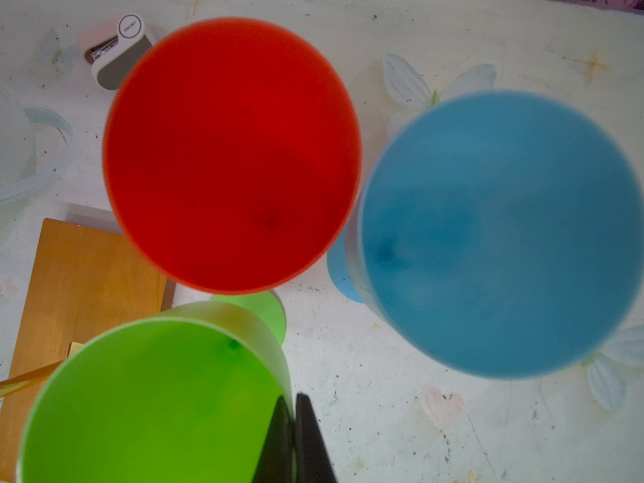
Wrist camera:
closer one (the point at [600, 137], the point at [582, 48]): The point at [600, 137].
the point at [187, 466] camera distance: 114 mm.
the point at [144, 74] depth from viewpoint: 86 mm.
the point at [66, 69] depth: 249 mm.
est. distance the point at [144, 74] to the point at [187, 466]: 151 mm.
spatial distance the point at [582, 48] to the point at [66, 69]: 489 mm.
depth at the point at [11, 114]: 241 mm.
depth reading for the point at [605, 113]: 280 mm.
